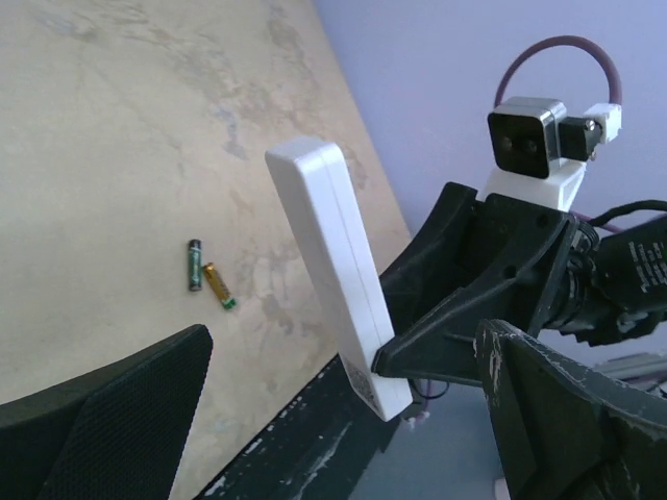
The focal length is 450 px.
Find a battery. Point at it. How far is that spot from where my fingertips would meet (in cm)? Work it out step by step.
Where the fingertips would meet: pixel (348, 327), depth ~ 14.8 cm
Battery: pixel (214, 278), depth ~ 37.9 cm
Ahead = object depth - fingertip depth = 37.9 - 14.8 = 23.1 cm
Right of the fingertips ~ -12.6 cm
Down from the fingertips ~ -0.3 cm
Straight-line distance = sqrt(ahead**2 + right**2 + down**2) = sqrt(23.1**2 + (-12.6)**2 + (-0.3)**2) = 26.3 cm
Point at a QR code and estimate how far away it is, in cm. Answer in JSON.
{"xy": [357, 377], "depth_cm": 22.8}
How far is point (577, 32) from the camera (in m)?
0.645
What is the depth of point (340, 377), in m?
0.488
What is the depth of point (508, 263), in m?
0.232
